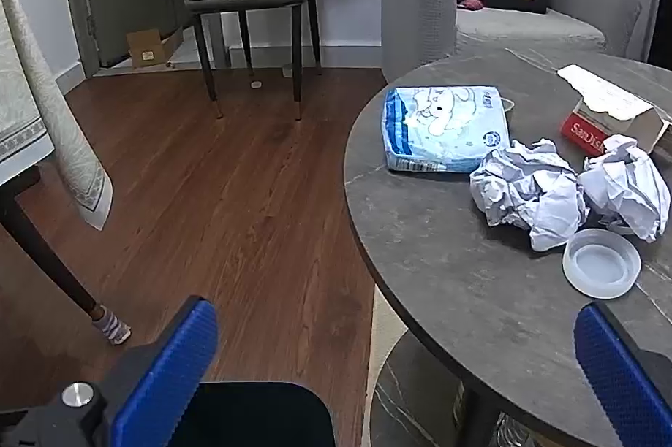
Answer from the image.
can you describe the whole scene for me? it's an indoor room seen from a robot gripper, with blue textured fingers at the bottom left and right. a round dark grey table on the right holds a blue and white packet, crumpled white paper, a shallow translucent lid-like dish and a torn red and white box. behind it there's a light grey sofa or armchair, a dark-legged chair and a cardboard box by the doorway, and a cloth-covered table sits at the left edge.
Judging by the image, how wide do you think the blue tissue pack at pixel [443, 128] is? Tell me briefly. 7.8 cm wide.
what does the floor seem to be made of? reddish-brown wood or wood-look planks
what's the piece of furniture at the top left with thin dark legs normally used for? sitting on
